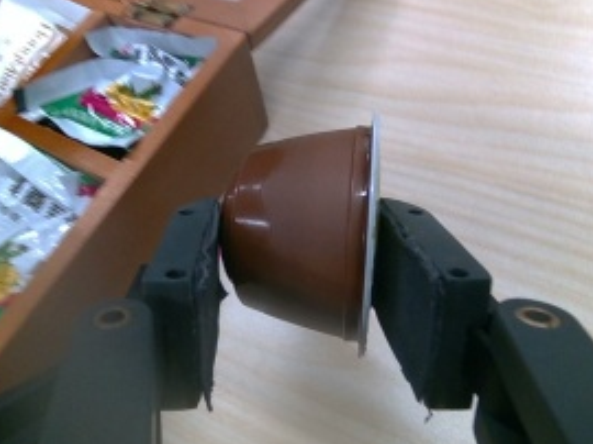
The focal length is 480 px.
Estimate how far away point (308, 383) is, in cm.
15.5
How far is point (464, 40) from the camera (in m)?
0.21
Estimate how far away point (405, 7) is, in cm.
23.2
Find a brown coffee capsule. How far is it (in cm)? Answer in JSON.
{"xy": [299, 234], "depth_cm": 9.0}
